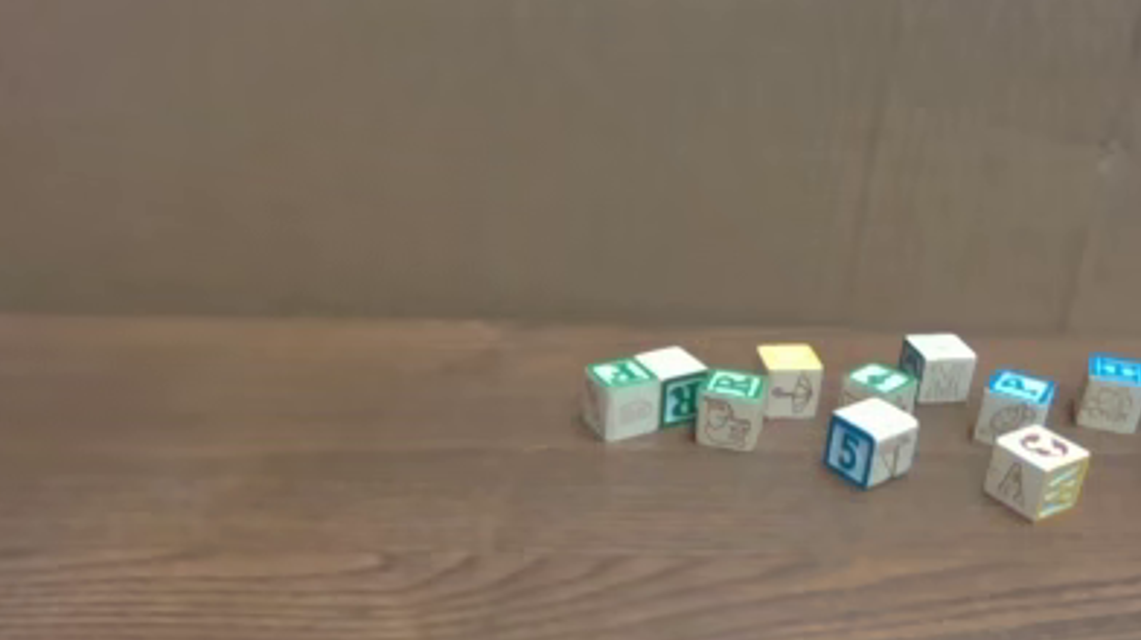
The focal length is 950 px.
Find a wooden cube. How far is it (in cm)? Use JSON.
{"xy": [1040, 461], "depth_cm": 42.9}
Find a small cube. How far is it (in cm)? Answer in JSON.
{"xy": [871, 434], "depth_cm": 44.6}
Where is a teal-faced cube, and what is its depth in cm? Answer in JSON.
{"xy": [729, 420], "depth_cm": 48.0}
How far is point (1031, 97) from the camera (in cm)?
56.6
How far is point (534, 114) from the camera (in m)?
0.58
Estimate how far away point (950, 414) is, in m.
0.53
